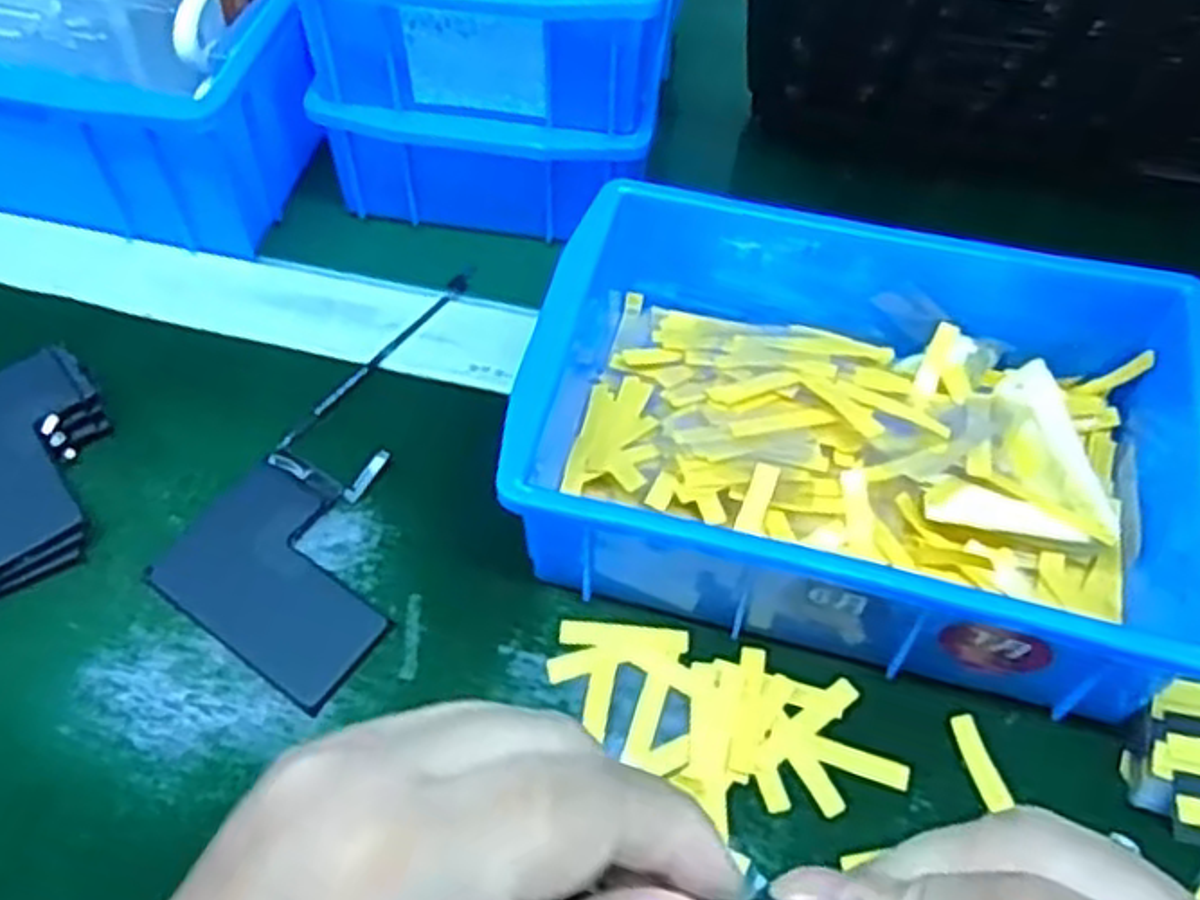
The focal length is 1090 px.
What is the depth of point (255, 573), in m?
0.351
